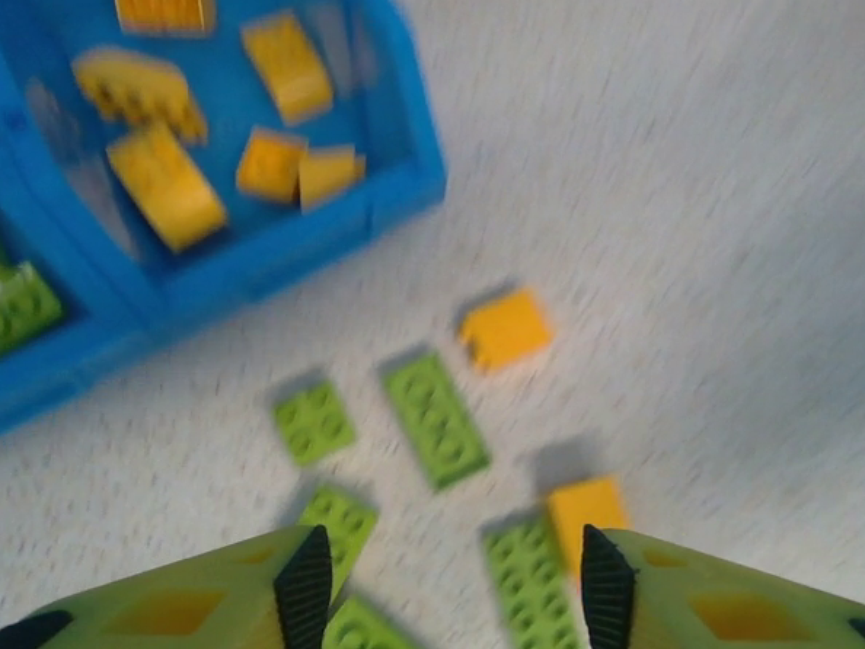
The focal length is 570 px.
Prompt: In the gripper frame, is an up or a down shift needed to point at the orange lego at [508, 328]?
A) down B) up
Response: A)

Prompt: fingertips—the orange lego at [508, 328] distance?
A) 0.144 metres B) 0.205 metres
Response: B)

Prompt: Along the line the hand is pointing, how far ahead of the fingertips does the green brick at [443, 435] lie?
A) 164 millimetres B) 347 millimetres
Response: A)

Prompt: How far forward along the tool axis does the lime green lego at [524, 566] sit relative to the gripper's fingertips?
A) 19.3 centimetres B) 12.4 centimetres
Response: B)

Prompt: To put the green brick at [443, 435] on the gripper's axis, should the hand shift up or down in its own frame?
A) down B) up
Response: A)

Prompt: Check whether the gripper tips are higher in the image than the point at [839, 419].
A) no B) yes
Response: A)

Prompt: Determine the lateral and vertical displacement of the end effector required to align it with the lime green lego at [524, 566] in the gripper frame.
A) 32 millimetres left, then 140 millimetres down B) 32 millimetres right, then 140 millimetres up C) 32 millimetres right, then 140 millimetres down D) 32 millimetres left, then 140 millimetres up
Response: C)

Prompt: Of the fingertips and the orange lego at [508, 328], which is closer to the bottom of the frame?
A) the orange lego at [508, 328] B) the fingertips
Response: B)

